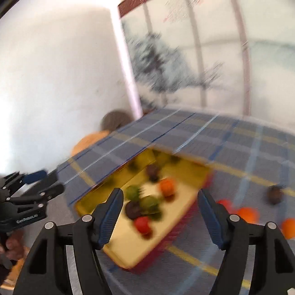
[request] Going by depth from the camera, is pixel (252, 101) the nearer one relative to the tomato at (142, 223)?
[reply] No.
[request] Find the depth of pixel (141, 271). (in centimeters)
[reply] 14.4
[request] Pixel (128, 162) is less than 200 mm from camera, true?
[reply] No.
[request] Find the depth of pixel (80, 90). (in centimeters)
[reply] 146.6
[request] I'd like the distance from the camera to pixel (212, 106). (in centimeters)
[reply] 104.8
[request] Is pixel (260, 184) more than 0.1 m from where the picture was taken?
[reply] Yes.
